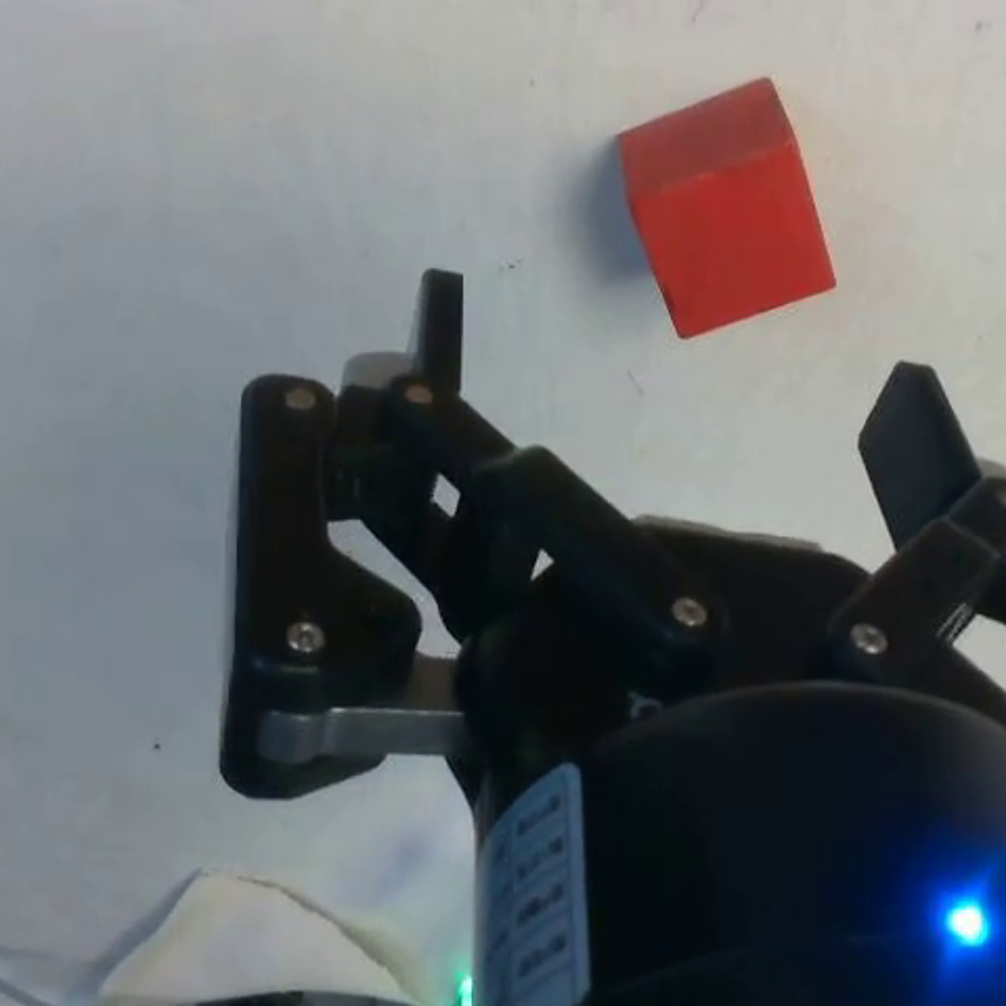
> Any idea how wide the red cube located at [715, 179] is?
About 4.8 cm.
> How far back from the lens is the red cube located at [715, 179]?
About 35.7 cm.
